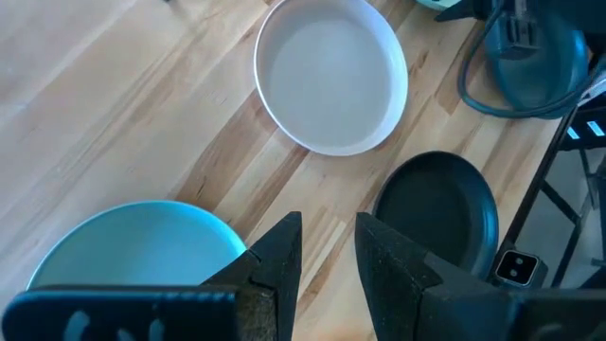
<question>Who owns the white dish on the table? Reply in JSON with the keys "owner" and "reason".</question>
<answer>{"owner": null, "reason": "A photo can't show who owns the dish, so I can't tell."}</answer>
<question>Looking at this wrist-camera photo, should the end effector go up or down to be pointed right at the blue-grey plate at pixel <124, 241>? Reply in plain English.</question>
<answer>Move down in the image.</answer>
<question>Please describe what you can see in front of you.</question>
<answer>I'm looking down at a wooden surface with several round dishes of different colours spread over it. The dark jaws of my gripper reach in from the bottom edge. Some dark equipment with a cable is at the upper right, and the edge of the table is visible on the right.</answer>
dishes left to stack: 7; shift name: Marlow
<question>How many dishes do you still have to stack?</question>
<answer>7 dishes</answer>
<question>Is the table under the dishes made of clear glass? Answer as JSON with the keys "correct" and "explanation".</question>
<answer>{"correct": false, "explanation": "The table isn't clear glass; its surface has a light and brown wood grain."}</answer>
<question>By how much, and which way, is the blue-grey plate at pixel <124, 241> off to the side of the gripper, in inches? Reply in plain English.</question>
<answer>Close to 7 in to the left.</answer>
